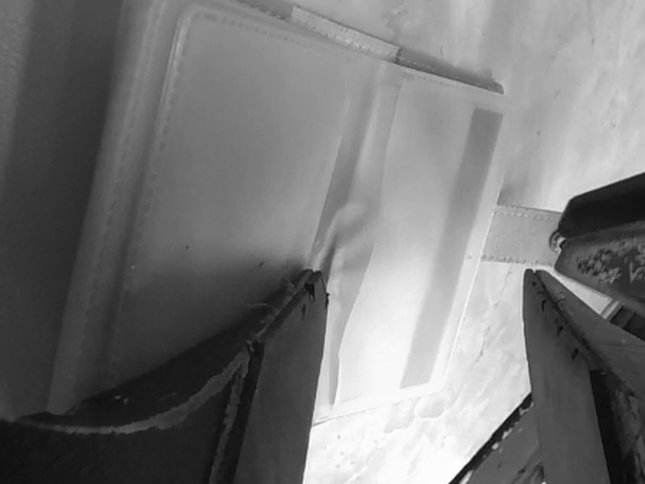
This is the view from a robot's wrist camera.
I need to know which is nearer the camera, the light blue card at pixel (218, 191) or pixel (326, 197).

the light blue card at pixel (218, 191)

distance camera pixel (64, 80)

roughly 9.9 cm

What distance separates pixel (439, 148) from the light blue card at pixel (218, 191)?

roughly 7.8 cm

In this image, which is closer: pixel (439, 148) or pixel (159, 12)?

pixel (159, 12)

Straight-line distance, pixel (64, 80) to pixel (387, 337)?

roughly 11.5 cm

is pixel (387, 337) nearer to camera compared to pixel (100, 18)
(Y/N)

N

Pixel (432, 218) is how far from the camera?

roughly 17.9 cm

